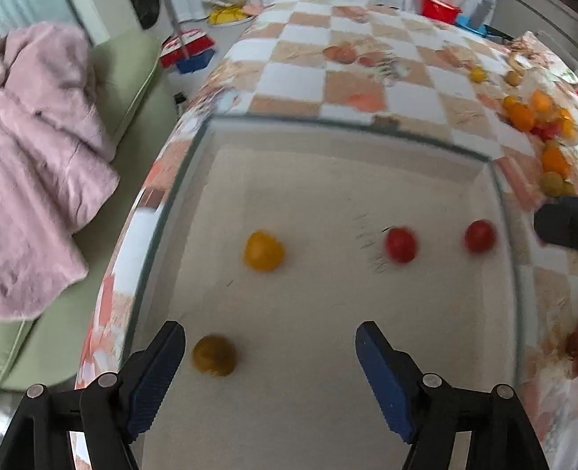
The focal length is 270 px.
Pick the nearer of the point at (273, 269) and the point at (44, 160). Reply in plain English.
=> Of the two, the point at (273, 269) and the point at (44, 160), the one nearest the camera is the point at (273, 269).
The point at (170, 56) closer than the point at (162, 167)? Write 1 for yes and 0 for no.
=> 0
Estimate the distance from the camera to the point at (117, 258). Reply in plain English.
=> The distance from the camera to the point at (117, 258) is 16.7 centimeters.
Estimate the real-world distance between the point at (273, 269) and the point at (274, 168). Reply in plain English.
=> Straight-line distance, the point at (273, 269) to the point at (274, 168): 7.8 centimeters.
